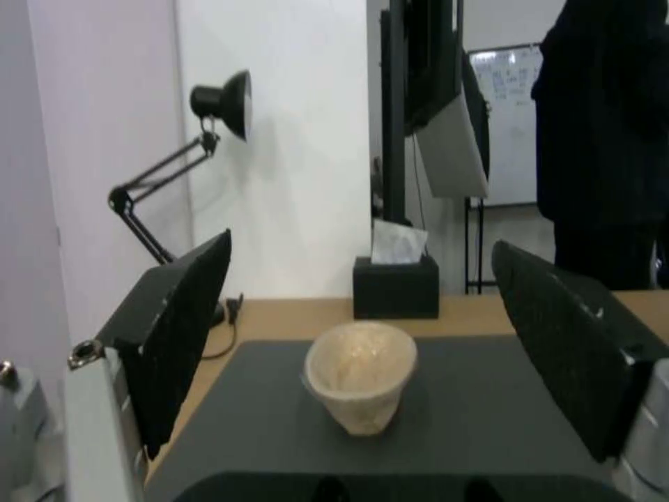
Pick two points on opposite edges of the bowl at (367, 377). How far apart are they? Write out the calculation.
True size ≈ 14.7 cm
Edge pixels: (307, 351), (402, 393)
Size in pixels = √((402 - 307)² + (393 - 351)²) = 104 px
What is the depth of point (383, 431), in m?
0.455
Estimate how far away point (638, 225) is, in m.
1.165
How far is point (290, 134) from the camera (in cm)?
94.8
